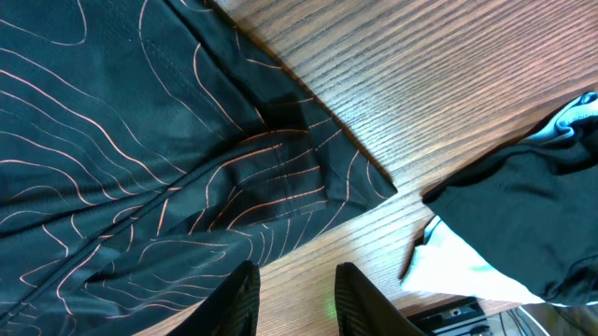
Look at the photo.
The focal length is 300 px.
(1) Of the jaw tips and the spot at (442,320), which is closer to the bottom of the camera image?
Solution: the spot at (442,320)
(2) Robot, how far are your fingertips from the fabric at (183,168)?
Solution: 0.099 m
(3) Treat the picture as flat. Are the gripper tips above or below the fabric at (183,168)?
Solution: below
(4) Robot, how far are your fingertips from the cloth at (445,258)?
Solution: 0.191 m
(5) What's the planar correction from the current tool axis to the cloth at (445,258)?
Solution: right by 0.118 m; down by 0.094 m
